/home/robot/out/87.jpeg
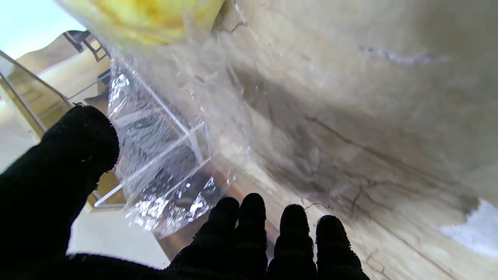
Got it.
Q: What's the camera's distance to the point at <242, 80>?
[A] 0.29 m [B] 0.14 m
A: B
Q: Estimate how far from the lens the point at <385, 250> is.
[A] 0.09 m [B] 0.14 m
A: B
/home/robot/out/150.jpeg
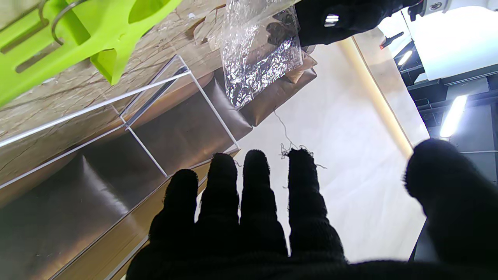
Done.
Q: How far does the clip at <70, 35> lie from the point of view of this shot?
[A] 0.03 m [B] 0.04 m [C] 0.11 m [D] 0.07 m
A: C
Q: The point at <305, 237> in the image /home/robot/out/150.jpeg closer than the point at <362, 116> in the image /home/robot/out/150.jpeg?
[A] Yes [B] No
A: A
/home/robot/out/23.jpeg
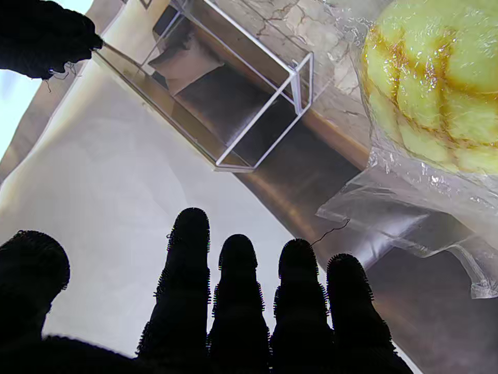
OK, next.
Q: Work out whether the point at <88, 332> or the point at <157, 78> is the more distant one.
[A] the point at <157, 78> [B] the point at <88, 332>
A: A
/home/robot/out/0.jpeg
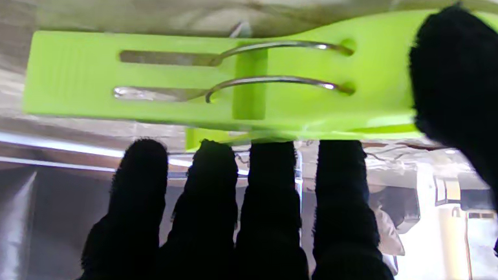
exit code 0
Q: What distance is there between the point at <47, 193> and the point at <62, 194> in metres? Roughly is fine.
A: 0.02 m
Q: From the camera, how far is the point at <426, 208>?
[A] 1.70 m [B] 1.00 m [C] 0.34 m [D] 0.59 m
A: B
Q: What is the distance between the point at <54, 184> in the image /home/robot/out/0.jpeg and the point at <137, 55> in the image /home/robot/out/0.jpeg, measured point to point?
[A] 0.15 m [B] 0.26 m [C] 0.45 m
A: C
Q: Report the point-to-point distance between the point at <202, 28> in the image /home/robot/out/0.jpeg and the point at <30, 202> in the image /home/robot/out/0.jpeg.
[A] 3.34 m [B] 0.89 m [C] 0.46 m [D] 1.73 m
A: C
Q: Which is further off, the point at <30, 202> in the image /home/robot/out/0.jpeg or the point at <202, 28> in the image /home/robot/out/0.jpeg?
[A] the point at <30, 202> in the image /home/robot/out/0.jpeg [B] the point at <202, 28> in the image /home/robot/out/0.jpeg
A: A
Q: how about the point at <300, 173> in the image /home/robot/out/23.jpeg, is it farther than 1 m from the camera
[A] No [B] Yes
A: A
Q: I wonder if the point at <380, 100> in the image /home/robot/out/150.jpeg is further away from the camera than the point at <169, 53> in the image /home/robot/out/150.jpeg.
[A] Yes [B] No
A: A
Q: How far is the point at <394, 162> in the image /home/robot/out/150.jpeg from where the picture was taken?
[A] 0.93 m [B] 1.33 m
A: A
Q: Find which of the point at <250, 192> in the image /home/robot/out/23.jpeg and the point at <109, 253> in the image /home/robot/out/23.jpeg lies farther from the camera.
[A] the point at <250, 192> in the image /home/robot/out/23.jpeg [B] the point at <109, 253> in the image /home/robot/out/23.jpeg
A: B
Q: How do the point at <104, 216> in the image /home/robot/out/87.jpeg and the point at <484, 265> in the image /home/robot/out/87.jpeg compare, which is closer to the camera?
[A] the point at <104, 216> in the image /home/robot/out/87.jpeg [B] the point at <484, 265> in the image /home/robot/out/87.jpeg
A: B
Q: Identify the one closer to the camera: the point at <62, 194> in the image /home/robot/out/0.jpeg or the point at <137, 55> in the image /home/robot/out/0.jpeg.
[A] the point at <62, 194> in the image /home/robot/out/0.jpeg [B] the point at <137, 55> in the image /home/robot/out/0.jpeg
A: B
